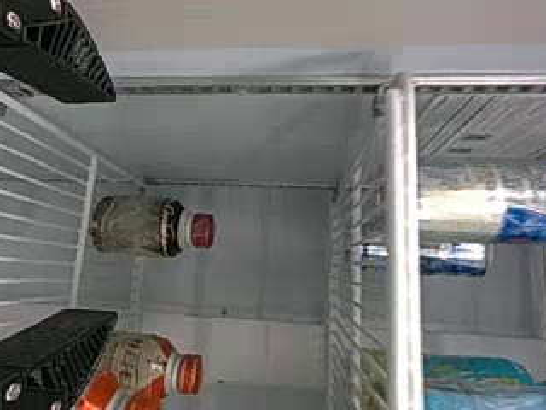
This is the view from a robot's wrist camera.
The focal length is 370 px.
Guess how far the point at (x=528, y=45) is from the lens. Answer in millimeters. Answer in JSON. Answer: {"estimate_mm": 210}
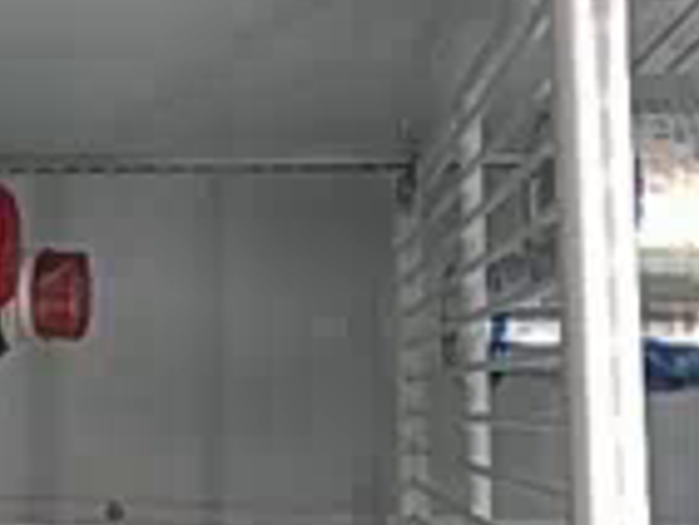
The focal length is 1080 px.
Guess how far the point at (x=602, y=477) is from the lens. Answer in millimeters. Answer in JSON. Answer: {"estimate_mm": 233}
